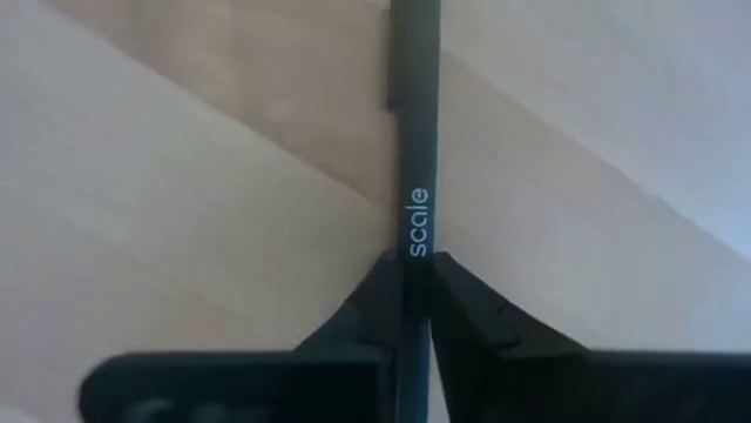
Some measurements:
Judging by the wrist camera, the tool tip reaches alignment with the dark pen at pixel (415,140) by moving up.
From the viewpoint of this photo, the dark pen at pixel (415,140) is 3.5 inches away.
